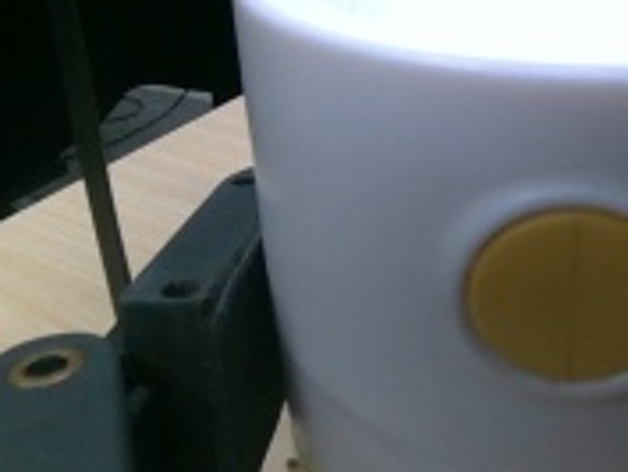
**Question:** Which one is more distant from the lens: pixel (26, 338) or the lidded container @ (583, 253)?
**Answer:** pixel (26, 338)

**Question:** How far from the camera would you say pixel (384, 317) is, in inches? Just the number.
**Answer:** 2.5

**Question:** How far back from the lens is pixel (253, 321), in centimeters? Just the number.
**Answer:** 8.2

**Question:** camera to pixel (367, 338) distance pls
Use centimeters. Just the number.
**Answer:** 6.5

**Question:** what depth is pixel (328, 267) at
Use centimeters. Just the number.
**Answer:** 6.5

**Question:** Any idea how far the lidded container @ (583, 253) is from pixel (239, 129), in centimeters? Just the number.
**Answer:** 56.0

